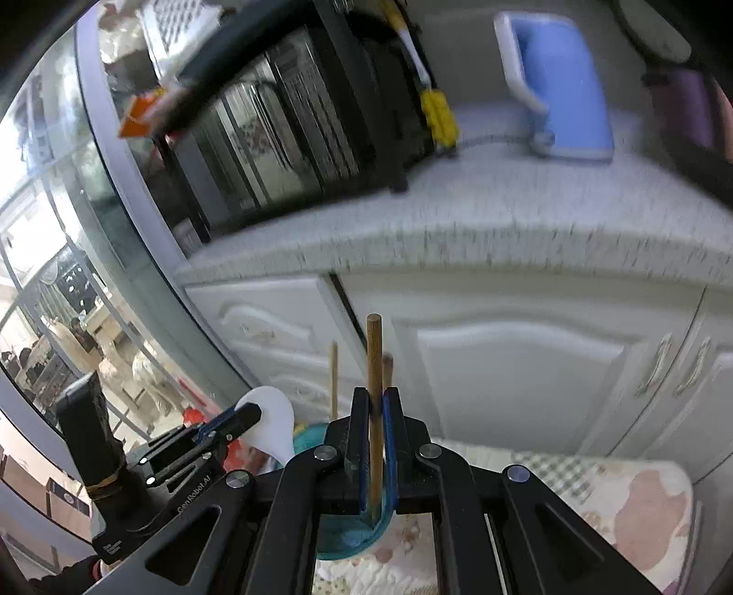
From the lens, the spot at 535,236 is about 18.3 centimeters away.
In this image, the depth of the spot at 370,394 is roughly 12.3 centimeters.
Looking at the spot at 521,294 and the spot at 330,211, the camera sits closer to the spot at 521,294.
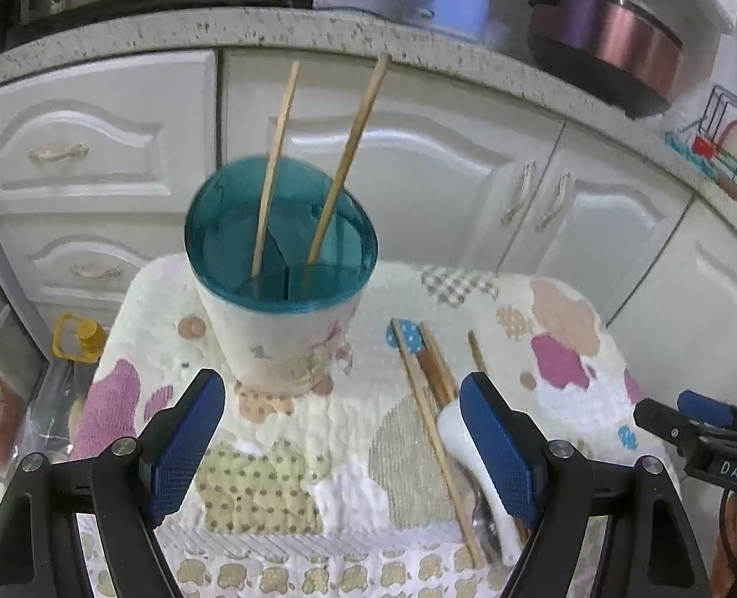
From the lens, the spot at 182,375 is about 25.0 centimeters away.
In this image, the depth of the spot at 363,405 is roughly 27.3 centimeters.
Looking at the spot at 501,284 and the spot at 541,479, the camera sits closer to the spot at 541,479.
